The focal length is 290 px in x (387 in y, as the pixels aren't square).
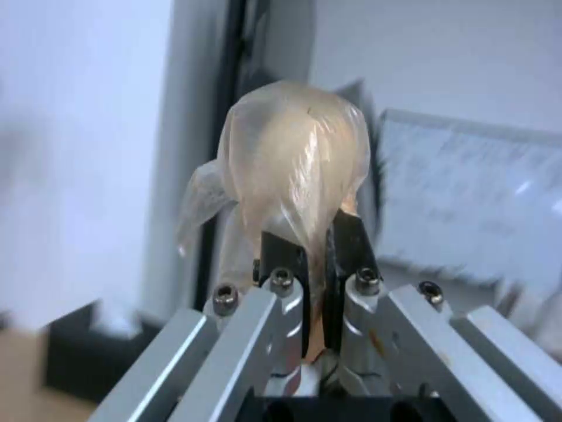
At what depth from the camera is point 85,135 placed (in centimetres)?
66.9

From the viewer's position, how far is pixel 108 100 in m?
0.66

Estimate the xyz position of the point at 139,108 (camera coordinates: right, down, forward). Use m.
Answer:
(-0.327, -0.173, 0.645)

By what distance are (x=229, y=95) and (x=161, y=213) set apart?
271 mm

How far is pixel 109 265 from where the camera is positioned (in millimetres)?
670

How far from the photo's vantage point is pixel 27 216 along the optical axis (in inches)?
27.43

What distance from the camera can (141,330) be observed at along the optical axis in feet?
1.82

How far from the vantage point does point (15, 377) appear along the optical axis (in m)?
0.52

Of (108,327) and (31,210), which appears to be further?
(31,210)

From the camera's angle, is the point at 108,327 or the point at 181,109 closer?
the point at 108,327

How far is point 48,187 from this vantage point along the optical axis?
2.256ft

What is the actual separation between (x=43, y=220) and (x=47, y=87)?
0.24 metres

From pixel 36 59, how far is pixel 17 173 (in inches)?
8.45

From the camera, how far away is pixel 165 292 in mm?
754

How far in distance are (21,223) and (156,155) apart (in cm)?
38.7

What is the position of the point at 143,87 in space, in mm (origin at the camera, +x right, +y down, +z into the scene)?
(-315, -207, 639)

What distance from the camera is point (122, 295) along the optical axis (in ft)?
2.13

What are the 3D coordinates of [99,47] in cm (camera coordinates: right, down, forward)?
(-42.1, -28.0, 64.9)

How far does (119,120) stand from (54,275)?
0.33 m

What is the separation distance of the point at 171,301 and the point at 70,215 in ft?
0.97

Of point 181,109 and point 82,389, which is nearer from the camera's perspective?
point 82,389
